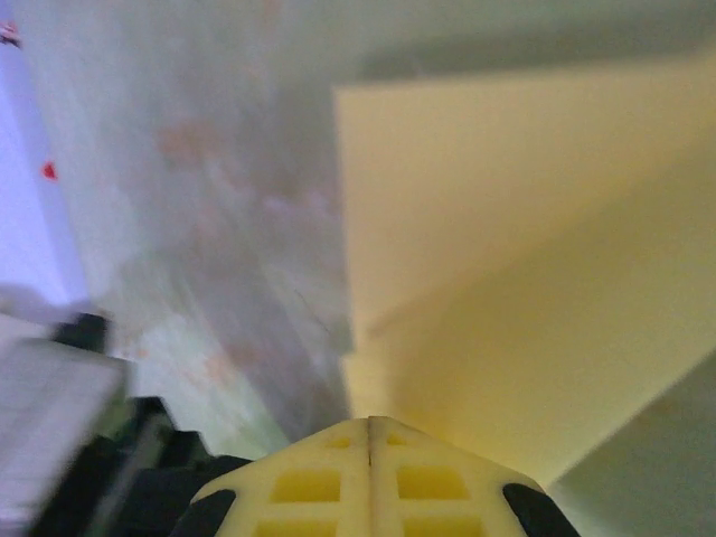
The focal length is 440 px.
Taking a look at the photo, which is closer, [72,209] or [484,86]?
[484,86]

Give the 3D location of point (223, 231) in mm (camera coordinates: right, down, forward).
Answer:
(-58, -16, 182)

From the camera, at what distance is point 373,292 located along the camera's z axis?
11.7cm

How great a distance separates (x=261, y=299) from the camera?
0.560 feet

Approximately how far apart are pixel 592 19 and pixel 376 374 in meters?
0.096

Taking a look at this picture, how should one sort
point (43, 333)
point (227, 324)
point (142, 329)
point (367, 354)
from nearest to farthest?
point (43, 333) < point (367, 354) < point (227, 324) < point (142, 329)

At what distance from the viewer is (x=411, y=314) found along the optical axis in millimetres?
108

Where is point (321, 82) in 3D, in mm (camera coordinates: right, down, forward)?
(-10, -48, 112)

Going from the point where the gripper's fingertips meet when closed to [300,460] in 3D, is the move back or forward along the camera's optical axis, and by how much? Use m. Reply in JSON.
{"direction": "back", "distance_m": 0.020}

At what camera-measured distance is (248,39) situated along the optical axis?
0.436ft

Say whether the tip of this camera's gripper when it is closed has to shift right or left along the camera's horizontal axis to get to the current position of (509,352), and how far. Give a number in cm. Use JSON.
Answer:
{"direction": "right", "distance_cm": 2.8}

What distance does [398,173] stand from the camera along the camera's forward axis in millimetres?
100

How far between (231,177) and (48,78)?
1.256 feet

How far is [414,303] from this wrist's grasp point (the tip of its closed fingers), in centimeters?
3.3

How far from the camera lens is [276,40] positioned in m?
0.123

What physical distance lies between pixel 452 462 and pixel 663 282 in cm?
4.3

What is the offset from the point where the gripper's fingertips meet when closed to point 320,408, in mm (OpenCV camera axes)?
(-16, 14, 63)

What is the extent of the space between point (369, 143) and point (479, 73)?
3.3 cm

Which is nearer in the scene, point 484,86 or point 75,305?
point 484,86

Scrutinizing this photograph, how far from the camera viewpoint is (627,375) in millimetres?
71

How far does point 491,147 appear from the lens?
8.0cm

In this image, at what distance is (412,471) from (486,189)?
52mm

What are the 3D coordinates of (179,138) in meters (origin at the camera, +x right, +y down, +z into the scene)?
(-0.082, -0.059, 0.196)

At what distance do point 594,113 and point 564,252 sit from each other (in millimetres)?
23

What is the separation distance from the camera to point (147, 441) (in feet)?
0.497

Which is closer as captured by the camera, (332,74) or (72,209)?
(332,74)

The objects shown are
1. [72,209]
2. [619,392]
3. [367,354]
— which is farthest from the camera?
[72,209]
